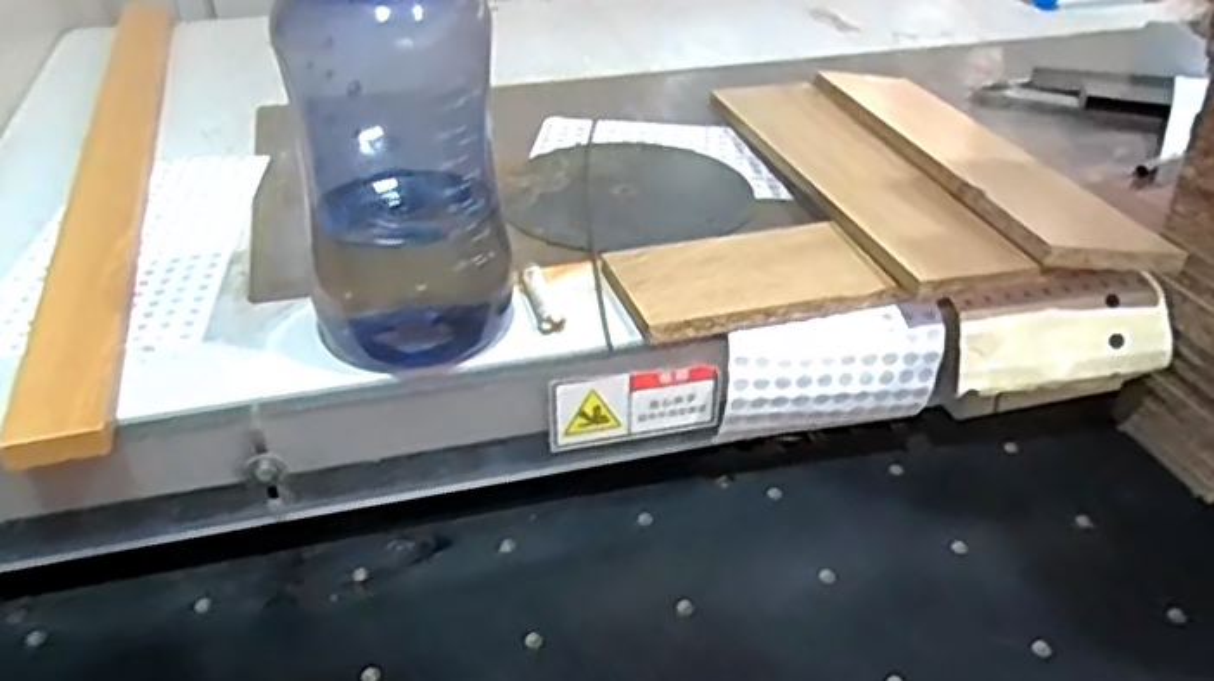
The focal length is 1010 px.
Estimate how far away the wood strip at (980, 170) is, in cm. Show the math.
Edge pixels: (817, 73), (1133, 269)
Real span ≈ 26.3 cm
Span in pixels = √((1133 - 817)² + (269 - 73)²) = 372 px
Distance = focal length × real span / span in pixels = 1010 × 26.3 / 372 = 71.4 cm
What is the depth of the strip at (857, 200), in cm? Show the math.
Edge pixels: (713, 92), (1039, 269)
Real span ≈ 25.8 cm
Span in pixels = √((1039 - 713)² + (269 - 92)²) = 371 px
Distance = focal length × real span / span in pixels = 1010 × 25.8 / 371 = 70.2 cm
